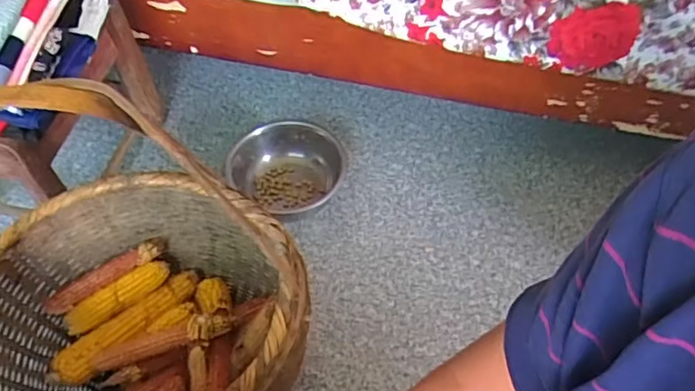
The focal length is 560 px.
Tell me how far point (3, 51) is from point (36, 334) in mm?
392

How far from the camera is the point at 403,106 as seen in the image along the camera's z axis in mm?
1254

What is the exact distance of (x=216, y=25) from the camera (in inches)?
41.93

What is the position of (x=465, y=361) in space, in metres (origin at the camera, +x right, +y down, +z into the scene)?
(0.089, 0.125, 0.424)

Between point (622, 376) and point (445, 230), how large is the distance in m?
0.80

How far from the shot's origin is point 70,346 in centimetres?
82.6

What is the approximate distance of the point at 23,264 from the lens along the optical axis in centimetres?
76.8

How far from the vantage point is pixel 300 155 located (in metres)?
1.17

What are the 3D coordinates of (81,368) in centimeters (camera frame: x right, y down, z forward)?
(-37.5, 24.4, 79.1)

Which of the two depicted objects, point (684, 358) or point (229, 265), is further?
point (229, 265)

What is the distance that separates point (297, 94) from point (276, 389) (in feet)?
2.62

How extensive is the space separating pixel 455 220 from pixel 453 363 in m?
0.67

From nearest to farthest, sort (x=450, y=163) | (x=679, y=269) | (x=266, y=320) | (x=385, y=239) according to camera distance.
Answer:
(x=679, y=269) → (x=266, y=320) → (x=385, y=239) → (x=450, y=163)

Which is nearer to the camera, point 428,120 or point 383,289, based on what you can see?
point 383,289

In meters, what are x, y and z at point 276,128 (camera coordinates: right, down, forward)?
(-0.143, -0.135, 1.131)

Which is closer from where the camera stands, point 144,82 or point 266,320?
point 266,320

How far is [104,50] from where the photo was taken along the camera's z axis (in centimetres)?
102.6

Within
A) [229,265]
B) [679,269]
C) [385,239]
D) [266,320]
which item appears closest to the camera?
[679,269]

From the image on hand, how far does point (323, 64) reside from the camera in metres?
1.03

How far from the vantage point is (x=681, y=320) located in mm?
241

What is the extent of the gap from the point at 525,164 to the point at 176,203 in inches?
27.45

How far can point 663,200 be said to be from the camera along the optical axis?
0.848ft

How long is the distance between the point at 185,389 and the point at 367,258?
402mm
